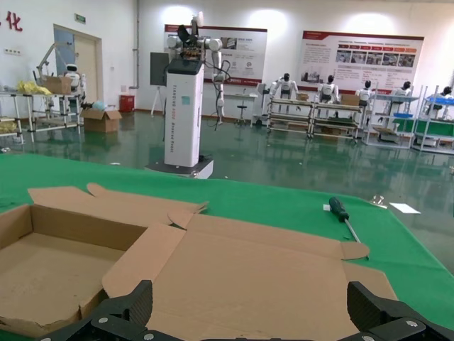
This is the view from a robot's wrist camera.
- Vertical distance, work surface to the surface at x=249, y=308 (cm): 6.1
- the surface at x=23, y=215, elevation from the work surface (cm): 4.5
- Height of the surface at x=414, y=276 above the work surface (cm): 0.0
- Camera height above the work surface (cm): 29.0
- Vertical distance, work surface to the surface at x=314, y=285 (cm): 6.1
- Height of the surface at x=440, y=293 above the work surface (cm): 0.0
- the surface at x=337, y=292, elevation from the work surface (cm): 6.1
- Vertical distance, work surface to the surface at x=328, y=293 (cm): 6.1
